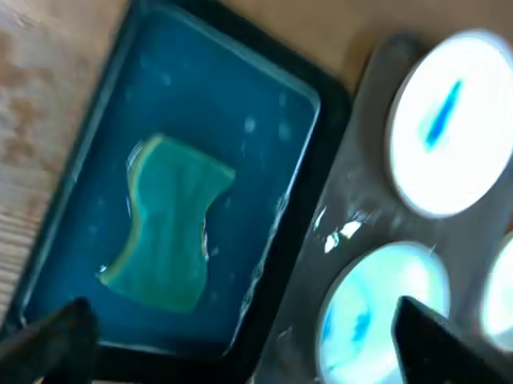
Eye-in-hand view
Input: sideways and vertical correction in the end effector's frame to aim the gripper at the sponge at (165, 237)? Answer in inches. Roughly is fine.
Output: left by 2 in, down by 3 in
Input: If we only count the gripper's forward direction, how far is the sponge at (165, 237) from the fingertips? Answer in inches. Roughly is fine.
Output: 6 in
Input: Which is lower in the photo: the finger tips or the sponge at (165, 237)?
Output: the finger tips
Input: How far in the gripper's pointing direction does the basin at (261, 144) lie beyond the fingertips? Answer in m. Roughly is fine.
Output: 0.22 m
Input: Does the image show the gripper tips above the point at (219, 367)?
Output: yes
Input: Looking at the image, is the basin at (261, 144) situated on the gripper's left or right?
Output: right
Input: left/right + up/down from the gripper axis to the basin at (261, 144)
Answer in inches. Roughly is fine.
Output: right by 1 in, down by 1 in
